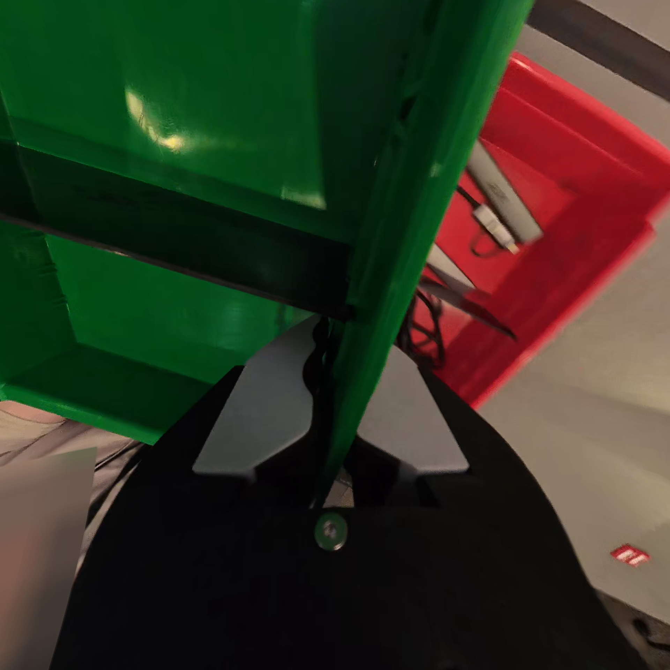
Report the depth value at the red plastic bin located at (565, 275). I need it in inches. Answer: 9.3
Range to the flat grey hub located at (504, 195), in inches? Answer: 10.7
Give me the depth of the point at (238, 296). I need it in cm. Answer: 17.0
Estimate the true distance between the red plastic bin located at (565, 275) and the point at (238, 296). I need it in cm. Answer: 26.1
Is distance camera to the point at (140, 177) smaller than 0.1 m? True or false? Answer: false
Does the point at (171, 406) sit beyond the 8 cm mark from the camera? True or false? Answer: true
